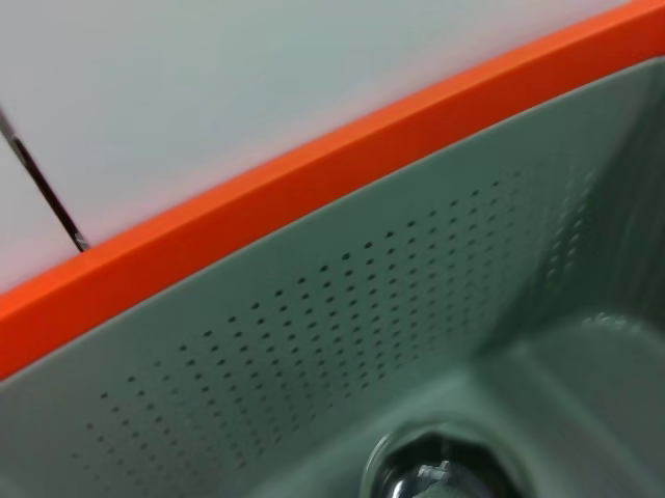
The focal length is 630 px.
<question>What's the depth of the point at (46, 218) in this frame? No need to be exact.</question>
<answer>About 0.18 metres</answer>
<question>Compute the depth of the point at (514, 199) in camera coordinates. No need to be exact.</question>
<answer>About 0.27 metres</answer>
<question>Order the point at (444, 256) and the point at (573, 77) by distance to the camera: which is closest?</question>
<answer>The point at (573, 77)</answer>
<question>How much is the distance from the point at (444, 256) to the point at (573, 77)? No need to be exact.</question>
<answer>About 0.09 metres</answer>
